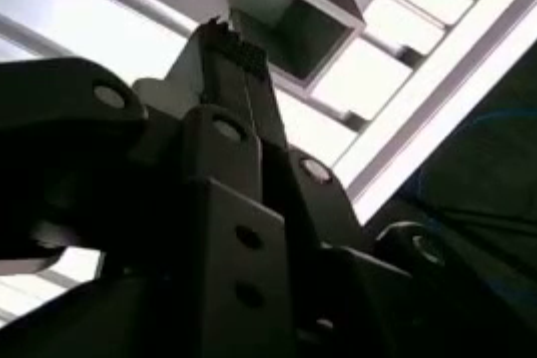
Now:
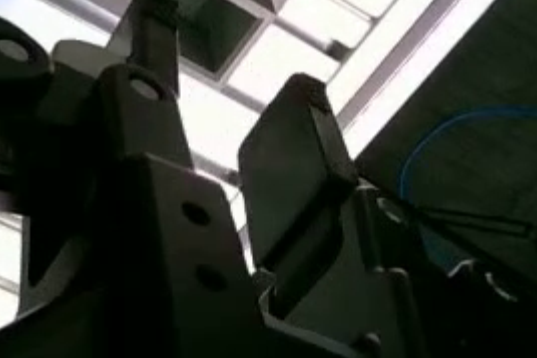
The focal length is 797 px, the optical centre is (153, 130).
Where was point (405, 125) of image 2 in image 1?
hidden
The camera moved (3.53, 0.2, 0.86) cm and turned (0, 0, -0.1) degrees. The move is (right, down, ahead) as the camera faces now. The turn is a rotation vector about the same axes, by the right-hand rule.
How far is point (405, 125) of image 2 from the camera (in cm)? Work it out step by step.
Same point in image 1: hidden, so can't triangulate
Estimated depth ~ 130.9 cm
